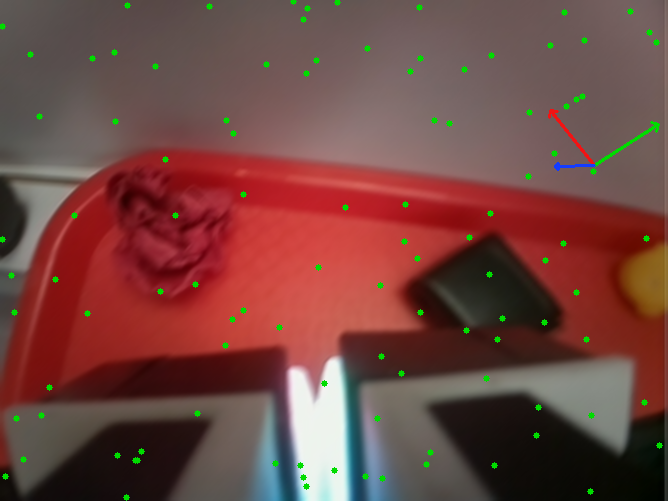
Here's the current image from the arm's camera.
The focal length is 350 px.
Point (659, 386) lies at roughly 146 millimeters from the camera.
